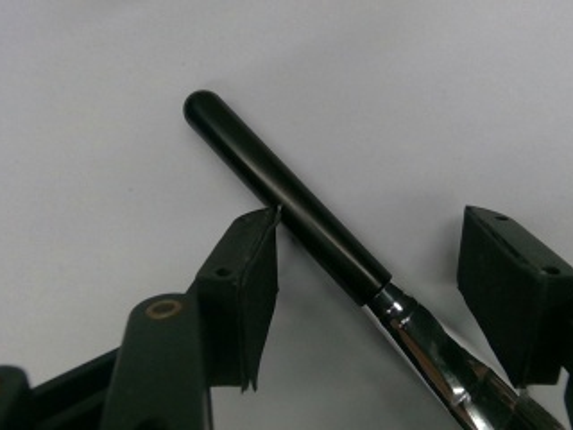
[request] If this photo were flipped vertically, top to bottom, would the silver ferrule be on the right or left side of the black handle?
[reply] right
[request] In Hebrew reading order, which of the black handle or the silver ferrule would be read first?
[reply] the silver ferrule
